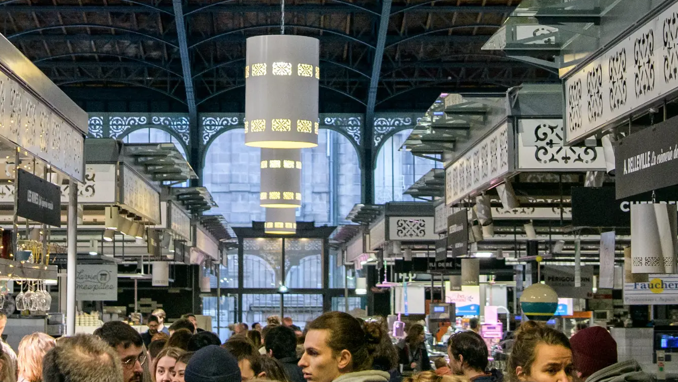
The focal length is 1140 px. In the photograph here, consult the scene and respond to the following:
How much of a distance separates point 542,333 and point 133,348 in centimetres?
226

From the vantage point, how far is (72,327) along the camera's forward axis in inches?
411

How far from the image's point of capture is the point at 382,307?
127 feet

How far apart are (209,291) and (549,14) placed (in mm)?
32779

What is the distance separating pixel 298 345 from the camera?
1035cm

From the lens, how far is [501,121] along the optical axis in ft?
39.7

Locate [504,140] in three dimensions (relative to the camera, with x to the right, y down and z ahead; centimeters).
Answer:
(171, -52, 1189)

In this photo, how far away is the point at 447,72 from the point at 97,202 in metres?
26.1

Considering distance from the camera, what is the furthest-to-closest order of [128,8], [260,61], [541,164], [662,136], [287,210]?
[128,8] → [287,210] → [260,61] → [541,164] → [662,136]

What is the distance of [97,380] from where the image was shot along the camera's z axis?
10.7 ft

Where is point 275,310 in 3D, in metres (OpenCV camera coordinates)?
(-2.36, 4.47, 42.82)

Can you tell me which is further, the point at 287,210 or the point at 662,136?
the point at 287,210

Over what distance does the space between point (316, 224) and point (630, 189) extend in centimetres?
3507

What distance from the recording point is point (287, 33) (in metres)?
35.3

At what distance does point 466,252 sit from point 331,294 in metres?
28.8

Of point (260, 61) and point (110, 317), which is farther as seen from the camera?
point (110, 317)

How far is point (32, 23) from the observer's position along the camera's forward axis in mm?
32757

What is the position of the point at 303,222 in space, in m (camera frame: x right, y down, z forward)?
(-1.27, 1.15, 41.48)

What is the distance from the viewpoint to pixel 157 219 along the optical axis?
752 inches

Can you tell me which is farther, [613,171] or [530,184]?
[530,184]

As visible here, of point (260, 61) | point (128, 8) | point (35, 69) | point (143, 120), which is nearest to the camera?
point (35, 69)

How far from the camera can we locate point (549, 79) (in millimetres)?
37256

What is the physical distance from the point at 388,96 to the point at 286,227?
59.0ft
